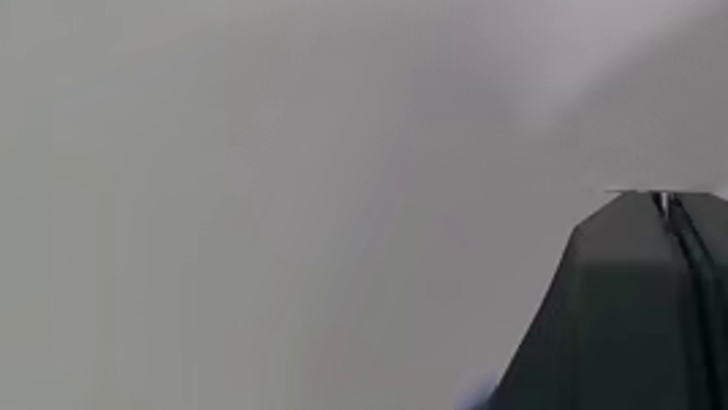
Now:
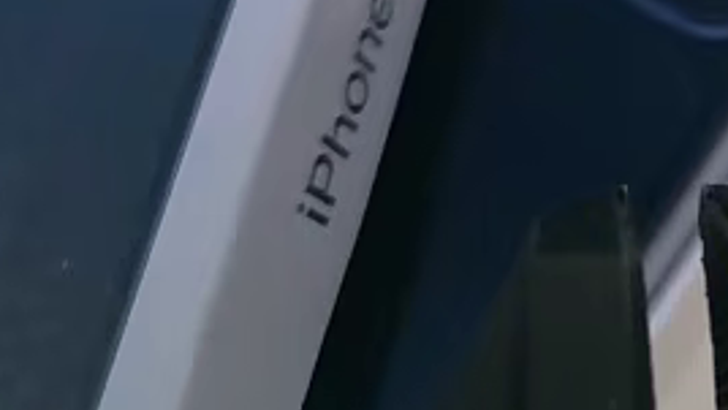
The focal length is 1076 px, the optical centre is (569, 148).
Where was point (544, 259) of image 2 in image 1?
on the gripper
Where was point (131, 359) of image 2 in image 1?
out of view
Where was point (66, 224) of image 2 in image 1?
out of view
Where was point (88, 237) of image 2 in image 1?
out of view
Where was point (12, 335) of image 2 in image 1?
out of view
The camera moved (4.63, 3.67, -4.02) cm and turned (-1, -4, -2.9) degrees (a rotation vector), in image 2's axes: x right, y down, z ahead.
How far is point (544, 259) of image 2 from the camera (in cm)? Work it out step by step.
Match in image 1: it moves with the camera, so can't triangulate
Estimated depth ~ 7.8 cm
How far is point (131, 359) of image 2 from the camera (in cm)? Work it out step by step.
Match in image 1: out of view, so can't triangulate
Estimated depth ~ 9.7 cm
